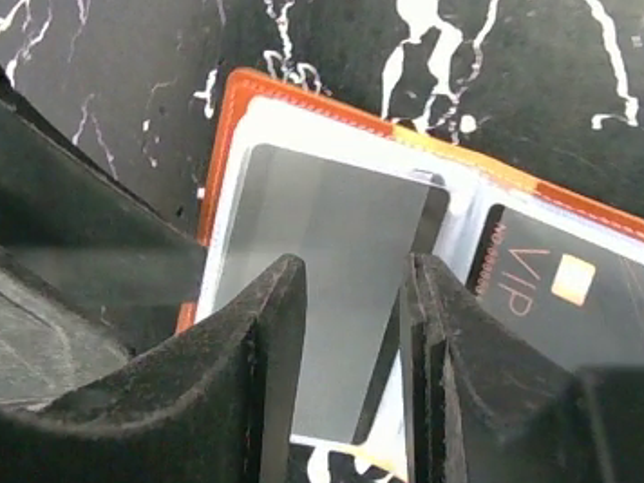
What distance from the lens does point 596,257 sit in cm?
16.9

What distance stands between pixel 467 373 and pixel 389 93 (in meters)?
0.131

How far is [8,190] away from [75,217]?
0.019 metres

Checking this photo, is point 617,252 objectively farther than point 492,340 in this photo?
Yes

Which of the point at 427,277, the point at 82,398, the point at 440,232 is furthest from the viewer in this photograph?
the point at 440,232

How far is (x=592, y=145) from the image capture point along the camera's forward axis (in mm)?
172

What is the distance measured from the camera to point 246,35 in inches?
8.77

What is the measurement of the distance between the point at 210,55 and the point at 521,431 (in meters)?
0.208

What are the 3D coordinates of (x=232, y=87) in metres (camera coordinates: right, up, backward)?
(-0.028, 0.049, -0.227)

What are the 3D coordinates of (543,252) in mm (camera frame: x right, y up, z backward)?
(56, -3, -176)

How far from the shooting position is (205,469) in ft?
0.227

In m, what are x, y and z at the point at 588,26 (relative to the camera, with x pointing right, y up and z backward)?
(0.066, 0.053, -0.166)

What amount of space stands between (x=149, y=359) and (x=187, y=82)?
0.163m

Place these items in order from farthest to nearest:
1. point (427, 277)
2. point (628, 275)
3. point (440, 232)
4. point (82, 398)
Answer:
1. point (440, 232)
2. point (628, 275)
3. point (427, 277)
4. point (82, 398)

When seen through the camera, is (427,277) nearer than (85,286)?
Yes

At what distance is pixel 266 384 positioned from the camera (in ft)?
0.344

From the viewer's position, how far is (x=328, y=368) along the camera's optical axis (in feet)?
0.688

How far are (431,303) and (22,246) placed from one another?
0.433ft

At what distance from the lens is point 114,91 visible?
0.259 m

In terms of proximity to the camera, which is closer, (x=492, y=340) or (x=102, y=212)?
(x=492, y=340)

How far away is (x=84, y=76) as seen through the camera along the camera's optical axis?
266mm

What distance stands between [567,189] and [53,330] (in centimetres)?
12.3

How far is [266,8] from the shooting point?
8.52 inches
